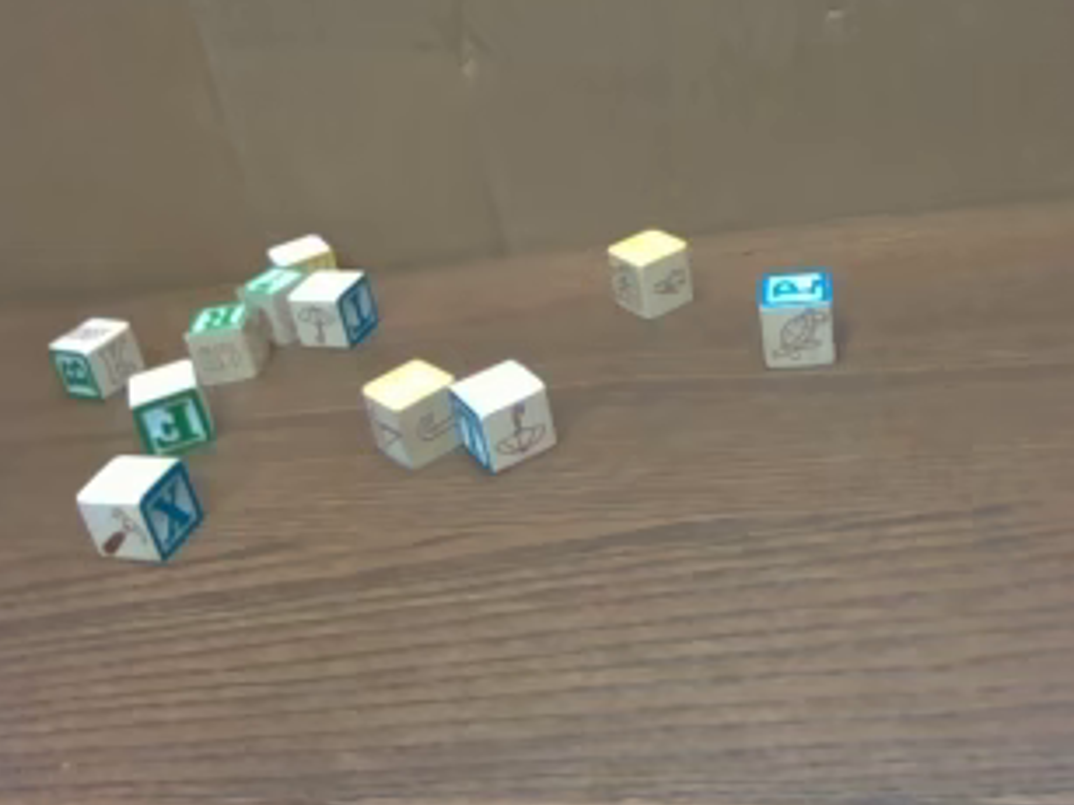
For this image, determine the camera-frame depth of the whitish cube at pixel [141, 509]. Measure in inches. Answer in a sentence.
The range from the camera to the whitish cube at pixel [141, 509] is 17.0 in.
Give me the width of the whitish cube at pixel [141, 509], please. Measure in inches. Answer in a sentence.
From the image, the width of the whitish cube at pixel [141, 509] is estimated at 1.7 in.
